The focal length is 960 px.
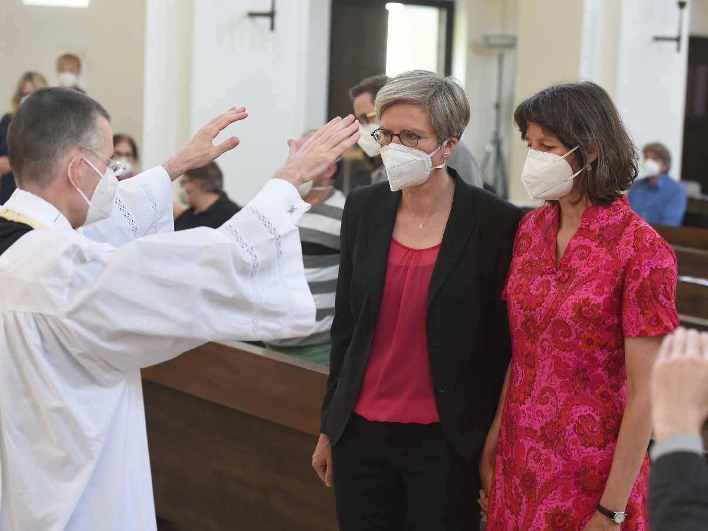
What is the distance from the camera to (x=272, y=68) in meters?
5.93

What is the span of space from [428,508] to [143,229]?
0.93m

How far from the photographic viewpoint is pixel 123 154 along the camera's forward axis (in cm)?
534

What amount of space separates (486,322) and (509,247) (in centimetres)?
17

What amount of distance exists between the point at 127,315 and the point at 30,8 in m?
10.5

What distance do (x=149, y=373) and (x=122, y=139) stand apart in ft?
7.68

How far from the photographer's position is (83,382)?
178 centimetres

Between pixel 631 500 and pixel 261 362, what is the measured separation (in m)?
1.39

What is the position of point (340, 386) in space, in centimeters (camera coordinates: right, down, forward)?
(-3, 27, 212)

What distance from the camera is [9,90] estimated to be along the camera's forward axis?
11234 millimetres

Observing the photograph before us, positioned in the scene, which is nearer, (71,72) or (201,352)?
(201,352)

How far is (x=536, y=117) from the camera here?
189 cm

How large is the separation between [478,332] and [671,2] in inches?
232

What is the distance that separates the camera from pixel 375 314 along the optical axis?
207 centimetres

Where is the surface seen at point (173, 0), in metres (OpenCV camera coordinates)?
(-1.06, -1.56, 5.66)

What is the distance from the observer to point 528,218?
201cm

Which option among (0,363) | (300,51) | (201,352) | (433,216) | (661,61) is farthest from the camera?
(661,61)

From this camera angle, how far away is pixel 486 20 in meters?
11.5

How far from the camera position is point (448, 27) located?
37.4ft

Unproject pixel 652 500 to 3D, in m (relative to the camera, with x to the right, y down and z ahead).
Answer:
(0.35, 0.28, 1.14)

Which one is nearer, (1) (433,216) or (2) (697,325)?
(1) (433,216)

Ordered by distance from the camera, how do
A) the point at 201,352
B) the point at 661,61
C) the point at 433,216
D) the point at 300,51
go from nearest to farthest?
the point at 433,216
the point at 201,352
the point at 300,51
the point at 661,61

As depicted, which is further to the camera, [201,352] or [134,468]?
[201,352]
